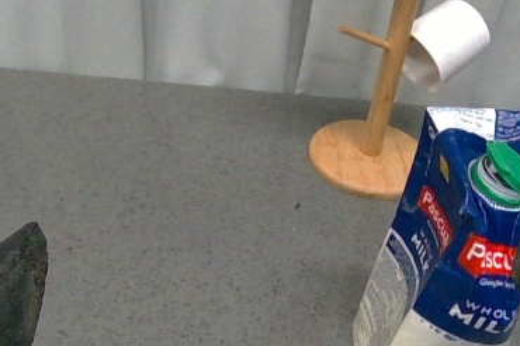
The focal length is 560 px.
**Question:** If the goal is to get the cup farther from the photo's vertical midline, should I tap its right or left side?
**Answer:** Left.

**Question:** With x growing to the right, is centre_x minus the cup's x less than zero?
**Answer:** Yes.

